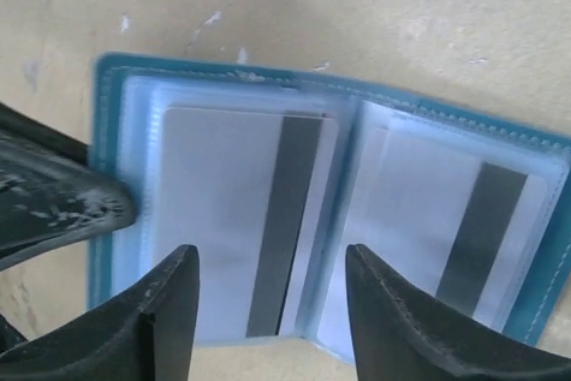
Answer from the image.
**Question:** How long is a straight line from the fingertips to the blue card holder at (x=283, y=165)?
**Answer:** About 2.9 centimetres from the blue card holder.

